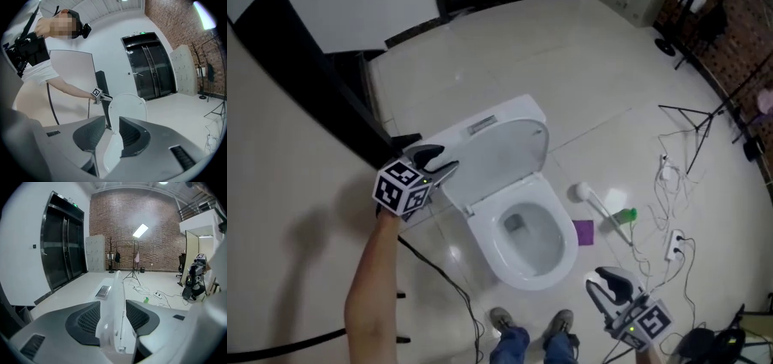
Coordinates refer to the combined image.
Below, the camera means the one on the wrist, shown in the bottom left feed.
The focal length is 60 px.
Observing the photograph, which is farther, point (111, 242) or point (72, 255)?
point (111, 242)

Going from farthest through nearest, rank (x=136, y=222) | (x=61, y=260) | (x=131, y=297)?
(x=136, y=222) > (x=61, y=260) > (x=131, y=297)

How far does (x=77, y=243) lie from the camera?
224.8cm

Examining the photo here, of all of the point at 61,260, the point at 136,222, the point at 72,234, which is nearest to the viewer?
the point at 61,260

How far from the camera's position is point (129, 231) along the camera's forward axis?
2.420 m

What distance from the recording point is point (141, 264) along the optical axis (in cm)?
280.5

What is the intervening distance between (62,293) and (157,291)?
2.563m

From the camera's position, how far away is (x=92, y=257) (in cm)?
271.2

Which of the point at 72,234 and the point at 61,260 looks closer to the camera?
the point at 61,260

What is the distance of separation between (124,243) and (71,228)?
249.0 cm

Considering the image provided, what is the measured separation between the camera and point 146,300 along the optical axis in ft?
2.743

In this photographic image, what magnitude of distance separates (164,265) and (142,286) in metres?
2.389

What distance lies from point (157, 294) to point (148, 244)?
244.8 cm

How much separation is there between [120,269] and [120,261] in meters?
0.407

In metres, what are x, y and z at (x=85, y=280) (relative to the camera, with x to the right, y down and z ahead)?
(-1.084, 0.286, 2.072)

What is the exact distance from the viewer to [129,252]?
8.977 ft

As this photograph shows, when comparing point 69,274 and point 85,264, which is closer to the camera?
point 69,274

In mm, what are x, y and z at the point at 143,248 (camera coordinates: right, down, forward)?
(1478, -1206, 2560)

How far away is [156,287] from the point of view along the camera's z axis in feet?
4.603

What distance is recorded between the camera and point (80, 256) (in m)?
2.555

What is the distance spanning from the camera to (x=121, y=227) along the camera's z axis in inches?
94.49

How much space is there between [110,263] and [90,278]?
1195mm

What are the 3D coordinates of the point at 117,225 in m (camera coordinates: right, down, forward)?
(0.212, -2.383, 2.403)
